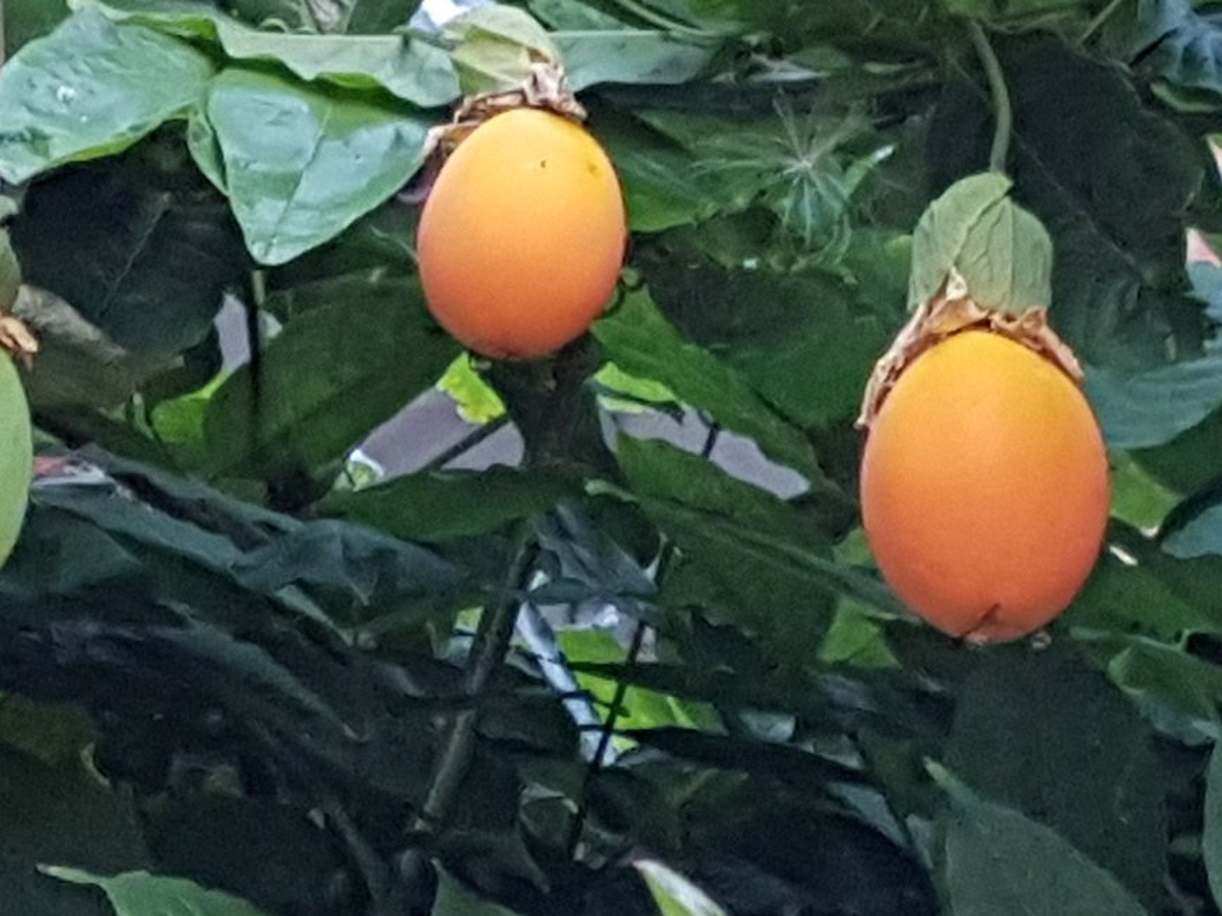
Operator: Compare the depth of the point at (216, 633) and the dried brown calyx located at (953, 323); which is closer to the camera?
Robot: The dried brown calyx located at (953, 323)
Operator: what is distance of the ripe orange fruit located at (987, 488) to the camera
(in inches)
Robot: About 23.5 inches
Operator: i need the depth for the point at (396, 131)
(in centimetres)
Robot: About 65.6 centimetres
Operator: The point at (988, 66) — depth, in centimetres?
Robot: About 67.5 centimetres
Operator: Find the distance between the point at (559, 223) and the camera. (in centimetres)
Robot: About 62.3 centimetres
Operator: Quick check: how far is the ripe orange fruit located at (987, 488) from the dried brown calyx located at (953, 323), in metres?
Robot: About 0.049 metres
